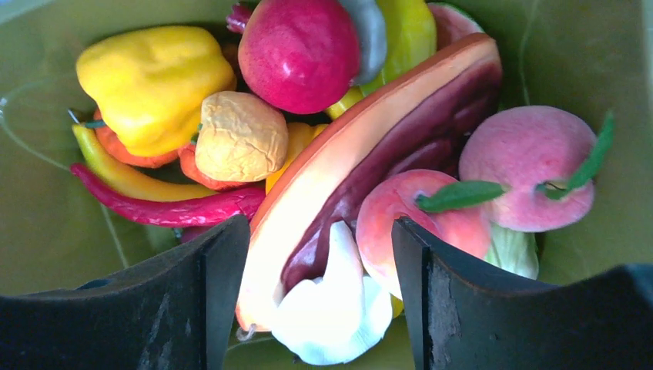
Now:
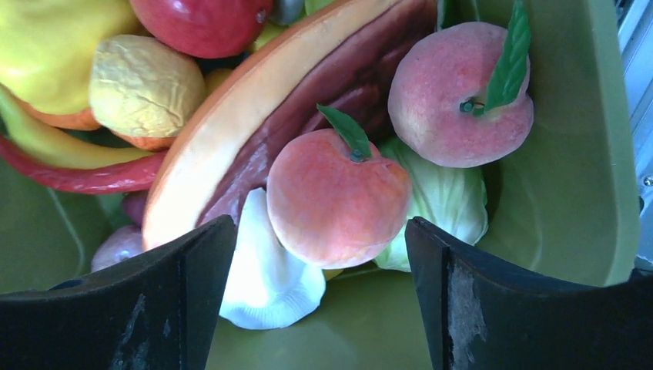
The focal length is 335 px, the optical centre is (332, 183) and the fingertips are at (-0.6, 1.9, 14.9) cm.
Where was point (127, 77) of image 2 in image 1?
[238, 126]
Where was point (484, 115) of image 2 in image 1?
[558, 198]
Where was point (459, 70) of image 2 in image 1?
[544, 161]
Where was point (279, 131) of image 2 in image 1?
[362, 180]
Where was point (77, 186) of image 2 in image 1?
[153, 219]
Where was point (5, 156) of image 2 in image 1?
[92, 188]
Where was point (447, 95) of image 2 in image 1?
[529, 180]
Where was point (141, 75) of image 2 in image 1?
[250, 125]
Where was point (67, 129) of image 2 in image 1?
[137, 164]
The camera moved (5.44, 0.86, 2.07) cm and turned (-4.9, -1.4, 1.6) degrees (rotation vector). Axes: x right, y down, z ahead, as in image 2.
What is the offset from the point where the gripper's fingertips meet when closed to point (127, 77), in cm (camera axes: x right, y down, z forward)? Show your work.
Match in image 1: (238, 126)
Lens distortion: small
Without the rotation = (238, 126) rotated by (4.9, 1.4, -1.6) degrees = (243, 99)
Disparity in x = 243 - 127 = 116 px
Pixels from centre = 243 - 332 = -89 px
Depth = (focal length * move right - pixels from centre * move ahead) / disparity = (335 * 5.44 - (-89) * 2.07) / 116 = (1822.4 - (-184.23)) / 116 = 2006.63 / 116 = 17.3 cm
Right of the camera ~ -10.8 cm
Down from the camera ~ -5.5 cm
From the fingertips = (right, down, depth) - fingertips = (-10.8, -5.5, 17.3) - (-0.6, 1.9, 14.9) = (-10.2, -7.4, 2.4) cm
Is that point where the fingertips would close? no
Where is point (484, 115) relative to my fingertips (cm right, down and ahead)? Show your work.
Match in image 1: (558, 198)
Lens distortion: small
Without the rotation = (558, 198) rotated by (4.9, 1.4, -1.6) degrees = (570, 163)
Disparity in x = 570 - 484 = 86 px
Pixels from centre = 570 - 332 = 238 px
Depth = (focal length * move right - pixels from centre * move ahead) / disparity = (335 * 5.44 - 238 * 2.07) / 86 = (1822.4 - 492.66) / 86 = 1329.74 / 86 = 15.5 cm
Right of the camera = (x - centre x) * depth / focal length = (484 - 332) * 15.5 / 335 = 7.0 cm
Down from the camera = (y - centre y) * depth / focal length = (115 - 183) * 15.5 / 335 = -3.1 cm
From the fingertips = (right, down, depth) - fingertips = (7.0, -3.1, 15.5) - (-0.6, 1.9, 14.9) = (7.6, -5.0, 0.6) cm
Is that point where the fingertips would close? no
